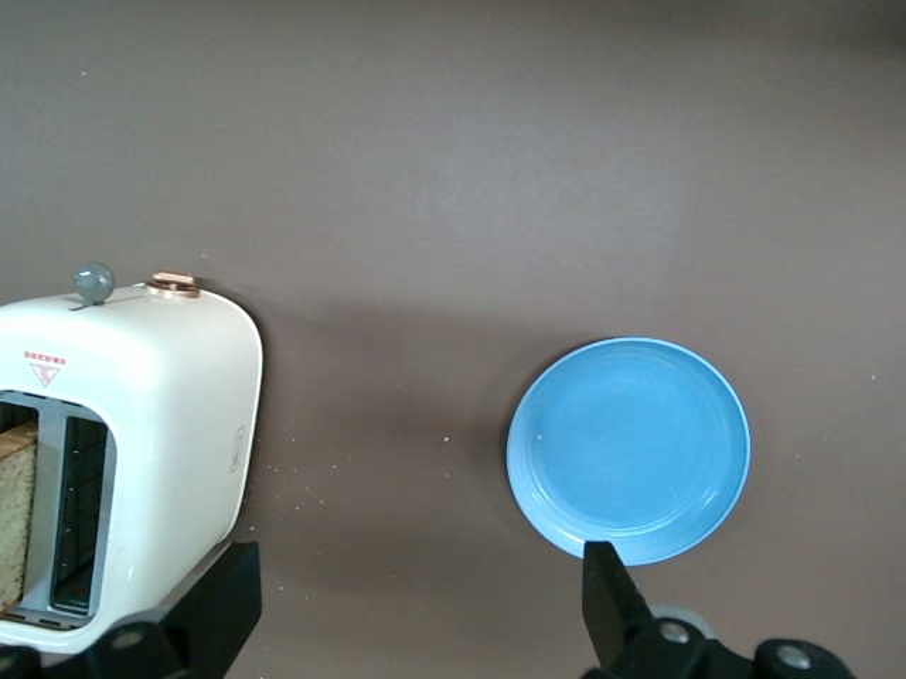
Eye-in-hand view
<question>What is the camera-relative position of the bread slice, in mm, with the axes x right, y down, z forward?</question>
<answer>[-257, 57, 317]</answer>
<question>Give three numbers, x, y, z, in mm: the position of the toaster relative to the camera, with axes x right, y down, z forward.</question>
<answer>[-183, 21, 311]</answer>
